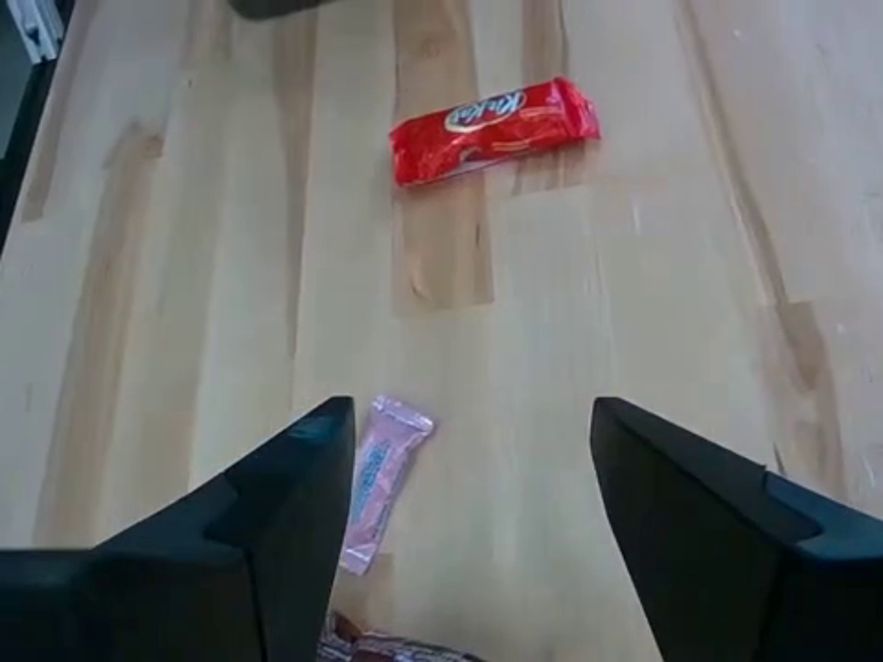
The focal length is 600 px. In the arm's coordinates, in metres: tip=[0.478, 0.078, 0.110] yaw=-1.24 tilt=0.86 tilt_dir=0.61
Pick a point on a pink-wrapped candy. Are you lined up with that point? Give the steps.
Pink-wrapped candy: pixel (400, 429)
Spot straight below the gripper: (558, 523)
Gap right in the image ≈ -0.055 m
Gap up in the image ≈ 0.035 m
Image right, in the arm's axes = (cos(yaw), sin(yaw)) = (cos(-1.24), sin(-1.24)) = (0.325, -0.946)
Image up, in the arm's axes = (-sin(yaw), cos(yaw)) = (0.946, 0.325)
Move = gap right × image right + gap up × image up = -0.055 × (0.325, -0.946) + 0.035 × (0.946, 0.325) = (0.015, 0.063) m
Target = tip + move = (0.478, 0.078) + (0.015, 0.063) = (0.493, 0.141) m
Distance to move = √(0.015² + 0.063²) = 0.065 m
Lined up (within 0.02 m)? 0.065 ≥ 0.02, so no
